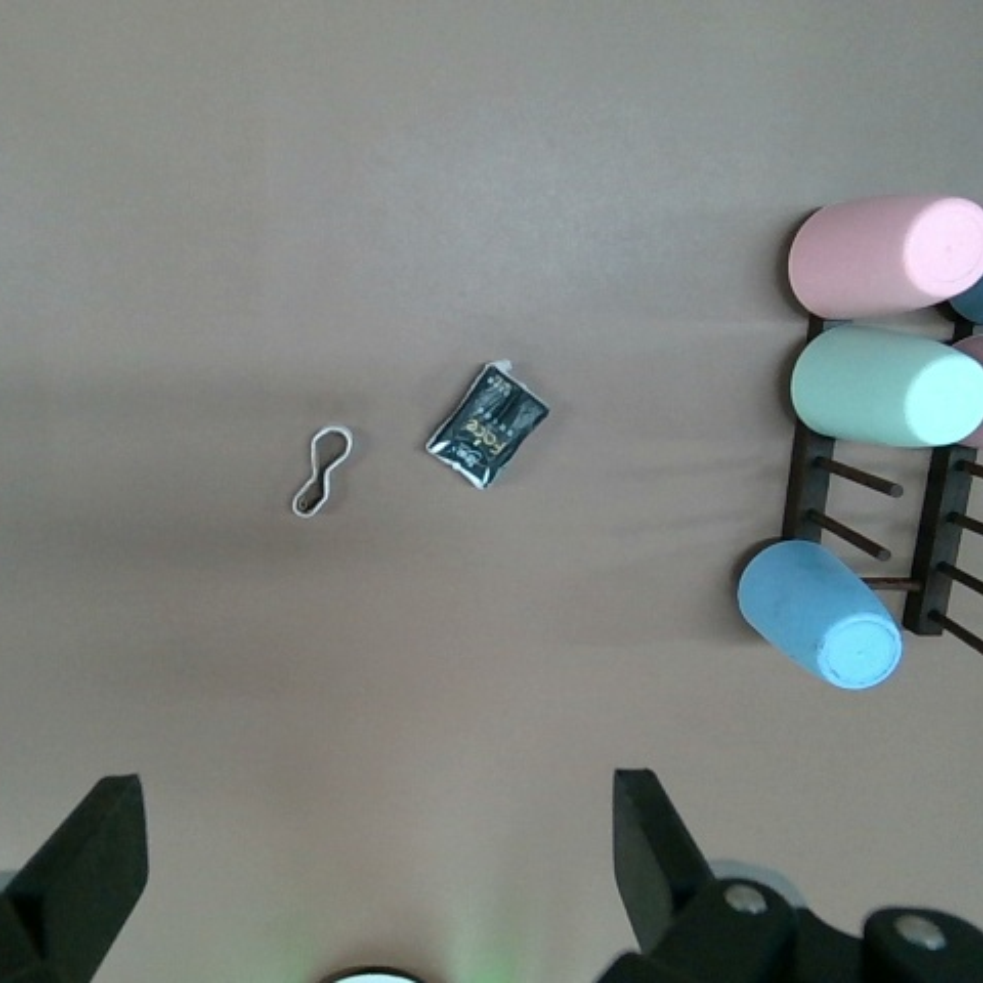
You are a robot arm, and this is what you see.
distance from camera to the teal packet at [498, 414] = 54.9 cm
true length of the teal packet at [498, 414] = 7.5 cm
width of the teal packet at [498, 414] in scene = 4.9 cm
